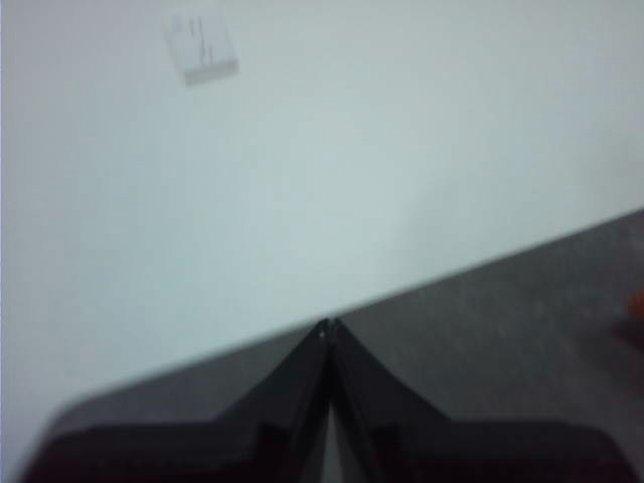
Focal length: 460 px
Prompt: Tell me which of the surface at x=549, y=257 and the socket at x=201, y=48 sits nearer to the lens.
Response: The socket at x=201, y=48 is in front.

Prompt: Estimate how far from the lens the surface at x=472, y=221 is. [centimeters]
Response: About 88.8 cm.

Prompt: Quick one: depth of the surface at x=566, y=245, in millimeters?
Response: Around 882 mm.

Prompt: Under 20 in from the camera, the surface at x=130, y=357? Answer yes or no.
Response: no

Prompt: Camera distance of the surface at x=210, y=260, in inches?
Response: It's 31.1 in away.

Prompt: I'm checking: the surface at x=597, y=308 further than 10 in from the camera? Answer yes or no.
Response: yes

